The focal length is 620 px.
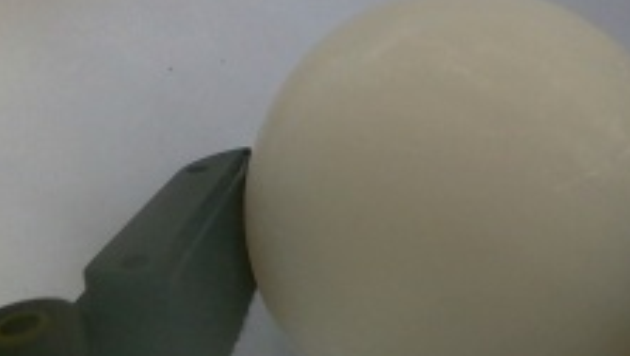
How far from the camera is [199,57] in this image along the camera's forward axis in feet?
0.418

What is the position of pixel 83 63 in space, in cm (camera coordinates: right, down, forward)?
(-4.6, -2.4, 13.3)

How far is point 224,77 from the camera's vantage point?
127mm

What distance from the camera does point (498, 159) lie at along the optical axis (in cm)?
6.9

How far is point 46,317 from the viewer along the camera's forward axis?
6.9 centimetres

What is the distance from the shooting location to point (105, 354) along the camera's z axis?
70mm

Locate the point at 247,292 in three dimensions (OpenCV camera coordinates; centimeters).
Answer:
(-0.9, 1.6, 9.1)

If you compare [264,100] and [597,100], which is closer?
[597,100]

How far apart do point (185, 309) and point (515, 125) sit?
0.042m

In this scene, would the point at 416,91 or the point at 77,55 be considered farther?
the point at 77,55

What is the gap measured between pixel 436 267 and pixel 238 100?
6.7 centimetres

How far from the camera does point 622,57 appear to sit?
2.87 inches

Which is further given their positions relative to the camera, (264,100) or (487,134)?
(264,100)

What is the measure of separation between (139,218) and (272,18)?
0.060m

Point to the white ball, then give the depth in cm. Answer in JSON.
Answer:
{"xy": [467, 204], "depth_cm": 7.1}

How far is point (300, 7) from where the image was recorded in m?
0.123

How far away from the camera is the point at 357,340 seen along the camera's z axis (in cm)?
7.6
